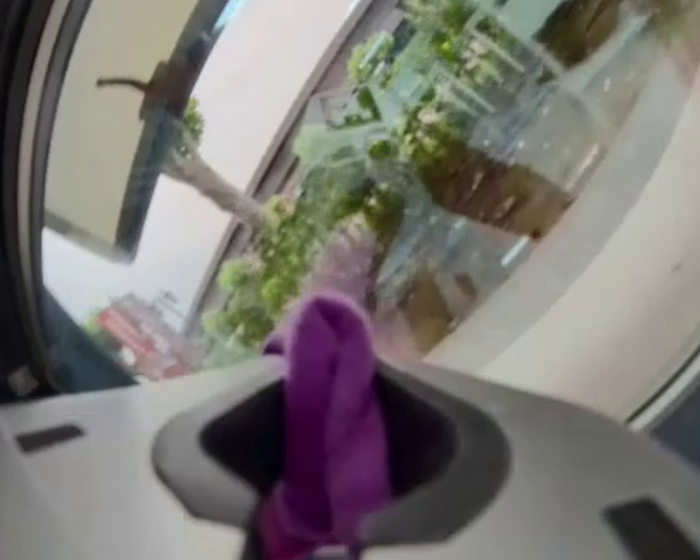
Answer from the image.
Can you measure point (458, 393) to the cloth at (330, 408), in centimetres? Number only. 4
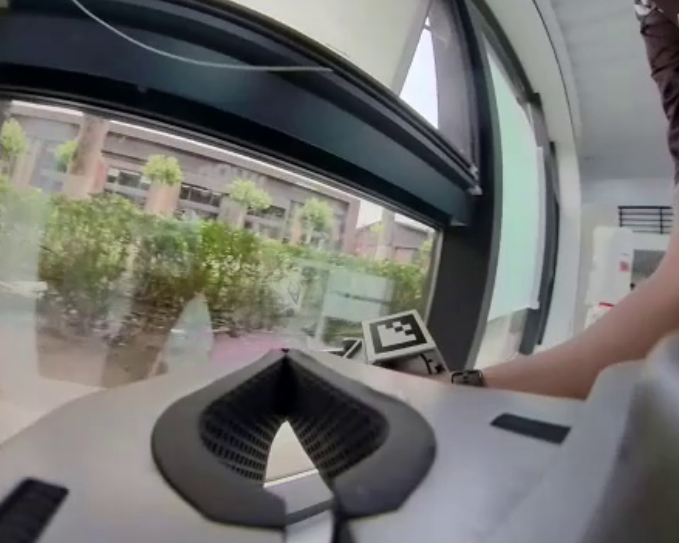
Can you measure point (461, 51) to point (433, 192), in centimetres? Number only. 47
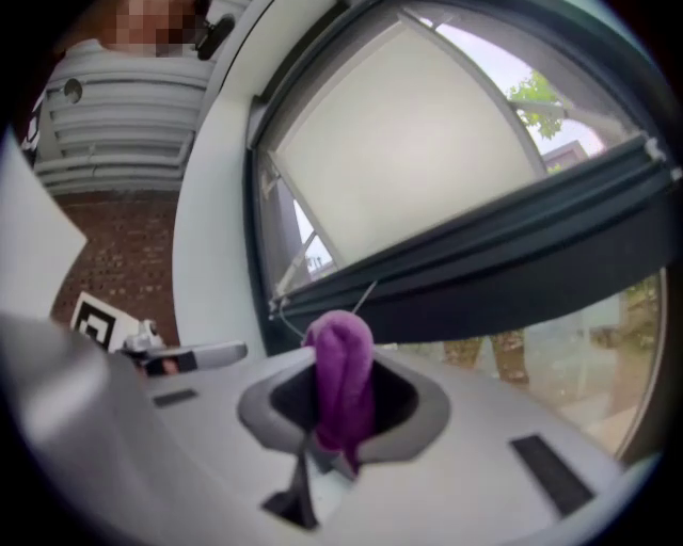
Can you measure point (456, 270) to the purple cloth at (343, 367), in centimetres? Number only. 13
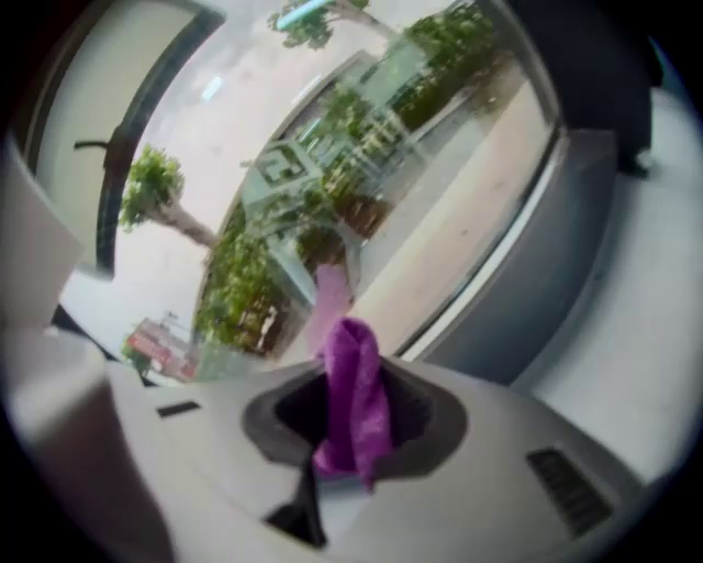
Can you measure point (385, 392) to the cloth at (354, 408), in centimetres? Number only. 2
